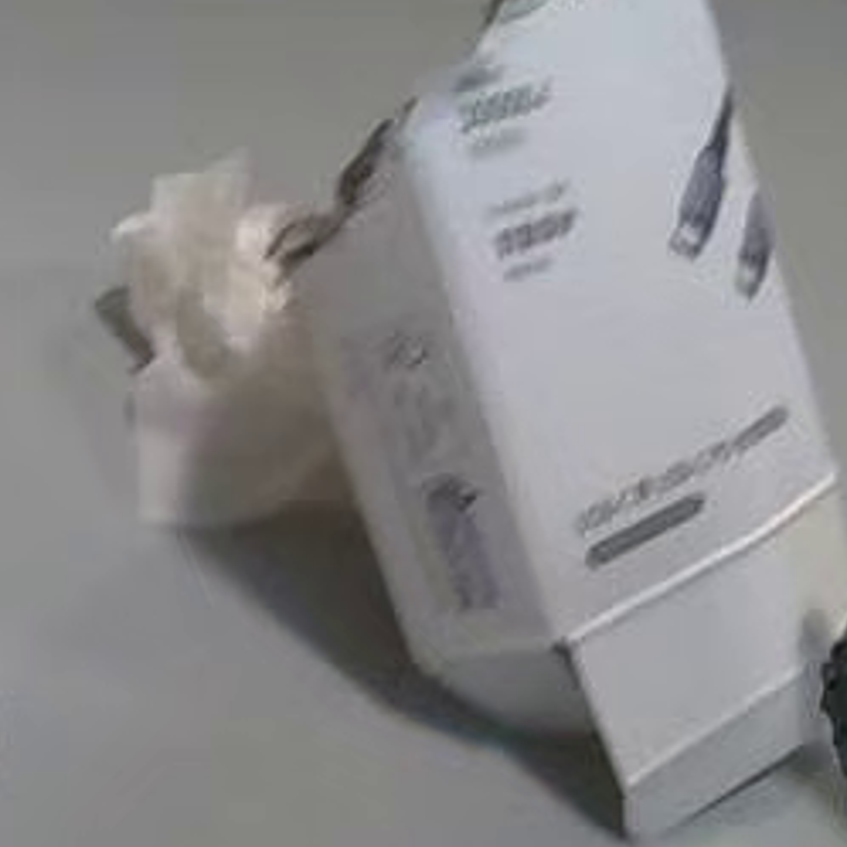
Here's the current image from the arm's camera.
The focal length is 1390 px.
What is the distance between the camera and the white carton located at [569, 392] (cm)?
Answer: 17.5 centimetres
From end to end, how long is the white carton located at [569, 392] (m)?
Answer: 0.103 metres
